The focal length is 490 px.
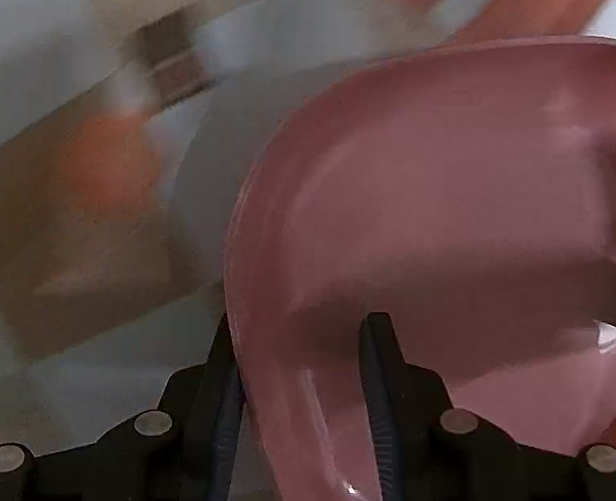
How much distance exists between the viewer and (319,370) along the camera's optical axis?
0.14m

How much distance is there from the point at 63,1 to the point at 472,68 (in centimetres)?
11.7

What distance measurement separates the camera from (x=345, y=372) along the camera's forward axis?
0.14m

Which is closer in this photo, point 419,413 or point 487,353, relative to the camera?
point 419,413

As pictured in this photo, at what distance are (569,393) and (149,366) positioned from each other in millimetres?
131

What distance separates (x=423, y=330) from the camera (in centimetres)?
13.8

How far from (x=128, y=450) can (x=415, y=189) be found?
0.10m

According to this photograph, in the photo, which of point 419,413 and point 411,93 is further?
point 411,93

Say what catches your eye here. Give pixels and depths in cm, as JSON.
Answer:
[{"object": "pink square plate", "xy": [484, 213], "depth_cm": 13.2}]

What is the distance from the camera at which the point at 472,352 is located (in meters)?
0.14

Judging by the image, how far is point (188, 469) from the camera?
0.08 meters

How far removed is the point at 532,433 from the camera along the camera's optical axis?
0.14m

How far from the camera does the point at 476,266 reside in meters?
0.14

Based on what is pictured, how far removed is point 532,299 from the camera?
136mm

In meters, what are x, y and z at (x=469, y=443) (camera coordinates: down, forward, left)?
(0.033, 0.076, -0.027)

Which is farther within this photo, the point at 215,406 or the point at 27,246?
the point at 27,246

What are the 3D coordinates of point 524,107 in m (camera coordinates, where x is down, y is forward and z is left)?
(-0.038, 0.122, -0.059)

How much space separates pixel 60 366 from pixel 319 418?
8.0cm
